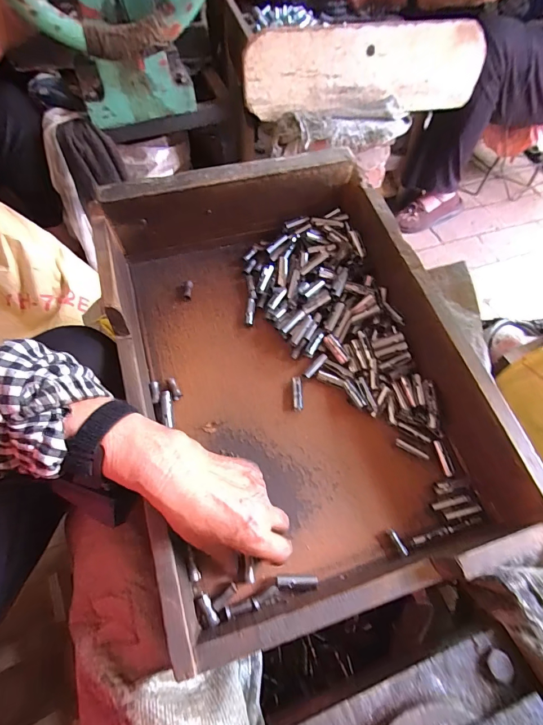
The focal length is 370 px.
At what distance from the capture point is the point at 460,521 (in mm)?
362

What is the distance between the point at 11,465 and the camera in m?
0.299

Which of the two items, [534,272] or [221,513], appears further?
[534,272]

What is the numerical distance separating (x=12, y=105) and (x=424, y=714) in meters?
1.050

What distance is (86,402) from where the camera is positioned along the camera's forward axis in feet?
1.005

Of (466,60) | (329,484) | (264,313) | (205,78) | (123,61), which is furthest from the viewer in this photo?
(205,78)

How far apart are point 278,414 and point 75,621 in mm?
269

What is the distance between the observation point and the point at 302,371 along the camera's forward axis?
43.3cm

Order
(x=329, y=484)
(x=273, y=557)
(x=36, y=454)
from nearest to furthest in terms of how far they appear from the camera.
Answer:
(x=36, y=454)
(x=273, y=557)
(x=329, y=484)

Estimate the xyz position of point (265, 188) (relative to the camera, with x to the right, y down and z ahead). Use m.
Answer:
(-0.007, -0.209, 0.441)

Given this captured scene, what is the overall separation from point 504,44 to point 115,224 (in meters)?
0.993

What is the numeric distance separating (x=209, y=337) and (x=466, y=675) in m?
0.395

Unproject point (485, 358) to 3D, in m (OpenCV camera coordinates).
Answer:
(0.276, -0.005, 0.473)

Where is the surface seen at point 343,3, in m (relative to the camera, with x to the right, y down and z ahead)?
(0.186, -0.928, 0.949)

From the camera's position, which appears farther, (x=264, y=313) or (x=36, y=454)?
(x=264, y=313)

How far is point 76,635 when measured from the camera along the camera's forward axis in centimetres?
32.8

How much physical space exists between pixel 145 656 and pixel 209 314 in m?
0.346

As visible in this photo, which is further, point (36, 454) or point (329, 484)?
point (329, 484)

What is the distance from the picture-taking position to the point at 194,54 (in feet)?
2.806

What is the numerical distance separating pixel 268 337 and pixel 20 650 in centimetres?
60.9

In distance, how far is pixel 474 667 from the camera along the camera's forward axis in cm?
29.3

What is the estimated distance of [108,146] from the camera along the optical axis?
74.8cm

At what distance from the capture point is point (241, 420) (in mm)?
408
